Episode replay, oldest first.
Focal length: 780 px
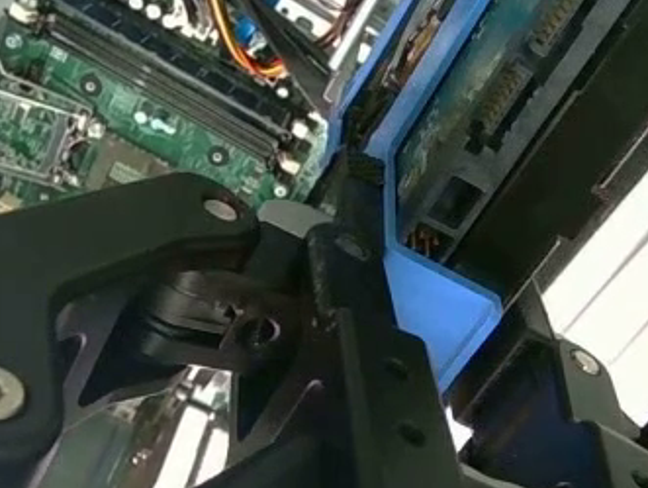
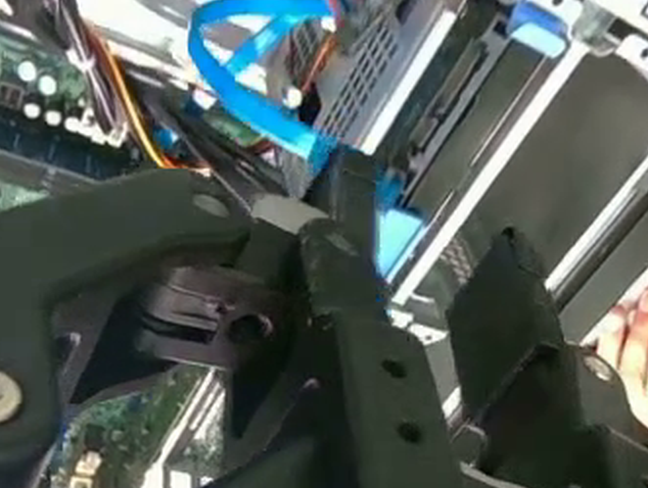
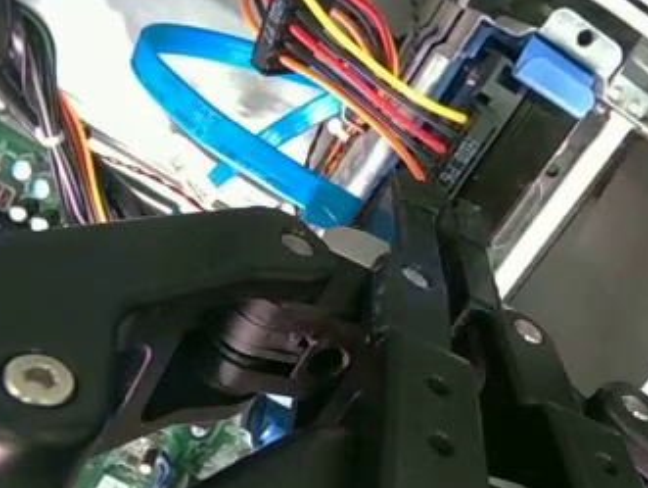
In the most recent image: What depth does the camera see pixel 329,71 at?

16.5 centimeters

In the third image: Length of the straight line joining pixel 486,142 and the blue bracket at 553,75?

1.9 centimeters

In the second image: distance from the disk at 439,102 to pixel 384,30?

4.3 centimeters

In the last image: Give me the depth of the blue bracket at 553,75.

15.3 centimeters

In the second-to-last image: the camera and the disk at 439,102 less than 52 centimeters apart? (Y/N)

Y

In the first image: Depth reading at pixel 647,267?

45.6 centimeters

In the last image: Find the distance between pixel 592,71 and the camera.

15.7 centimeters

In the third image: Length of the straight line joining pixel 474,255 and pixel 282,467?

7.6 centimeters

